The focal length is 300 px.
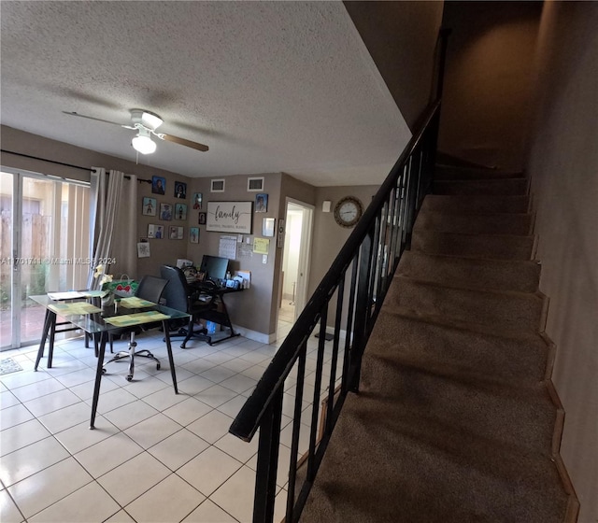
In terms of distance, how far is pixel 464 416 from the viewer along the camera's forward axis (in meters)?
1.33

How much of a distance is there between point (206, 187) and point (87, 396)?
309 cm

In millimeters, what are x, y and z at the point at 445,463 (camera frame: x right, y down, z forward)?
(569, 788, 1151)

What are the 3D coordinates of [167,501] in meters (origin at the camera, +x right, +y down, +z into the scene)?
(-0.69, 1.26, 1.56)

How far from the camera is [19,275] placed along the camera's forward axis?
3.12 metres

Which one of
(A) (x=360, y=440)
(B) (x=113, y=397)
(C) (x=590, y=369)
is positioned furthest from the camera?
(B) (x=113, y=397)

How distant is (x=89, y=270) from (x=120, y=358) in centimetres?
122

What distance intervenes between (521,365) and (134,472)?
218cm

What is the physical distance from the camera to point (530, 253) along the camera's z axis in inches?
75.7

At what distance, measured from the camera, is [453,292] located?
5.80 feet

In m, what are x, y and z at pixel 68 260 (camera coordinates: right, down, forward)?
(-2.68, -0.02, 3.44)

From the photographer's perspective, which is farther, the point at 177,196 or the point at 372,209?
the point at 177,196

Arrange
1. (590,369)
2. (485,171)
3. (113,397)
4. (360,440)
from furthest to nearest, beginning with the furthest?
(485,171) > (113,397) > (360,440) > (590,369)

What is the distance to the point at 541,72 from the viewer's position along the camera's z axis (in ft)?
8.42

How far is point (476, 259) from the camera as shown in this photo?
1923mm

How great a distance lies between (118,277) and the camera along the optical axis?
378 cm

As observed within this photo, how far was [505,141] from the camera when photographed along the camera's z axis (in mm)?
3400

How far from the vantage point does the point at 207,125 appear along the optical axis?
241 centimetres

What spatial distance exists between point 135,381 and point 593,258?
323cm

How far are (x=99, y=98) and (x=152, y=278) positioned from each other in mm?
1749

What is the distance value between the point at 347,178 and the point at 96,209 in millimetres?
3122

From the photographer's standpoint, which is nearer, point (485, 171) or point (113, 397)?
point (113, 397)

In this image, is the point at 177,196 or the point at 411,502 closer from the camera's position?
the point at 411,502
